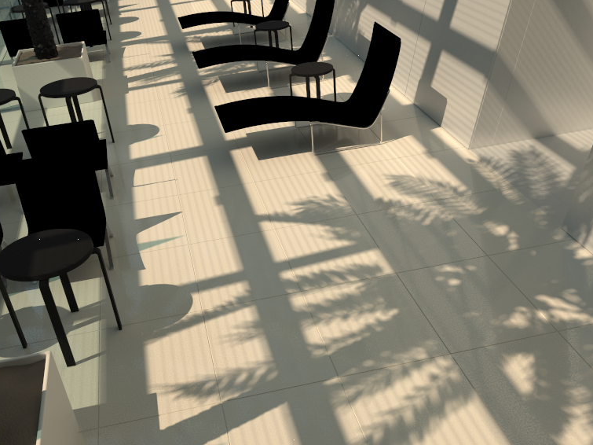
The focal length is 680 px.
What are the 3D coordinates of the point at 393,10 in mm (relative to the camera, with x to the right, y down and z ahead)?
(1371, -2939, 10176)

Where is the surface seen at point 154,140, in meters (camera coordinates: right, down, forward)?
(-1.81, -1.03, 8.96)

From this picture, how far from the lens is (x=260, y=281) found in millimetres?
5790

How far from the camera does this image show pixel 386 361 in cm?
474

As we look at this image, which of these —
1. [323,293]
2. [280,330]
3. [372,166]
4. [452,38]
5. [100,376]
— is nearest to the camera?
[100,376]

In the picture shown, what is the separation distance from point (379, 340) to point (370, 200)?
2.29 meters

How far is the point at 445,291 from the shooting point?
5.45 metres

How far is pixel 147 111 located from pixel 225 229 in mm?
3956

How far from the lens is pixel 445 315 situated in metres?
5.16

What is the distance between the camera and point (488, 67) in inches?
299

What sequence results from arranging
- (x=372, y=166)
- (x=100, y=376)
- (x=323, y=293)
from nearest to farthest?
1. (x=100, y=376)
2. (x=323, y=293)
3. (x=372, y=166)

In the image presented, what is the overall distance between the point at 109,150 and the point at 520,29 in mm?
4953

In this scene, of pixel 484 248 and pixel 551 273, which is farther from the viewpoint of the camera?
pixel 484 248

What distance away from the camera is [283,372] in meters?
4.72

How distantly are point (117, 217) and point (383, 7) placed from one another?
18.3 ft

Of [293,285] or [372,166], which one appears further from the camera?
[372,166]

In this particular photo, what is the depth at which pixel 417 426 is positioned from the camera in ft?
13.6

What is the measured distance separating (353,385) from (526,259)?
84.4 inches

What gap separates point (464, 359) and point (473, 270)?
1.18m

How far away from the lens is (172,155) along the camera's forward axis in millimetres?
8465

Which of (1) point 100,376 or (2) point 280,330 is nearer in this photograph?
(1) point 100,376

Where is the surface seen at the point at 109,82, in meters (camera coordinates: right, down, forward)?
(-3.00, -2.22, 11.43)

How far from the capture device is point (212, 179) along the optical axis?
774 cm
